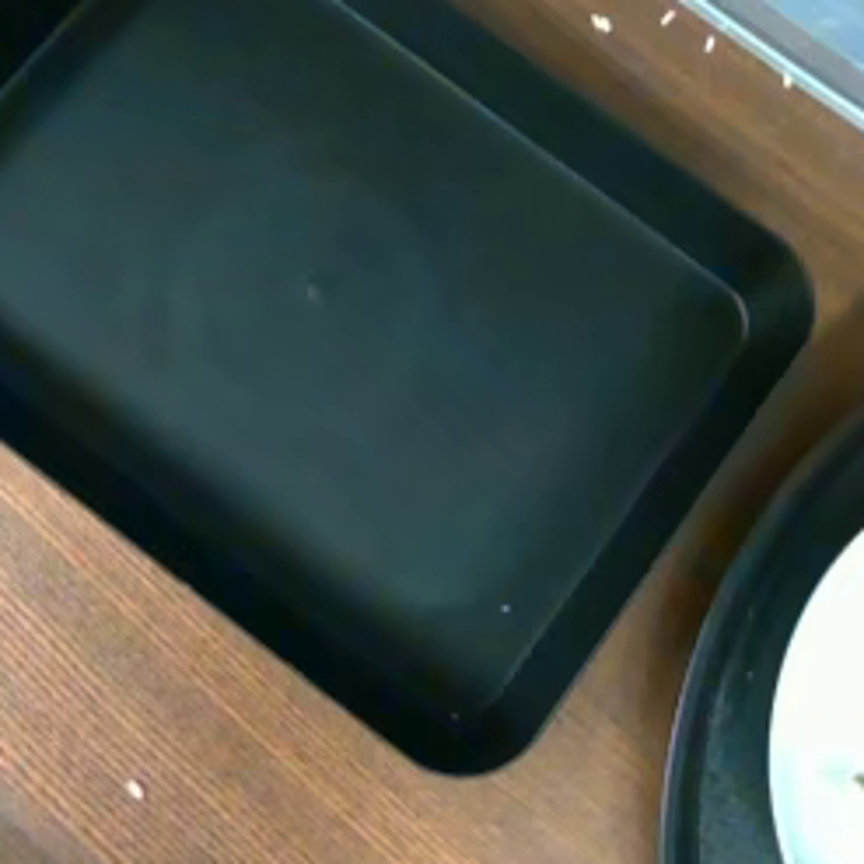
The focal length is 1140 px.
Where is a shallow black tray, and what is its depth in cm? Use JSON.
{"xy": [372, 330], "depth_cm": 37.4}
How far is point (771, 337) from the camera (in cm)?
37.4
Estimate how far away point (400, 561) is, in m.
0.359
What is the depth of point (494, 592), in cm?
36.0
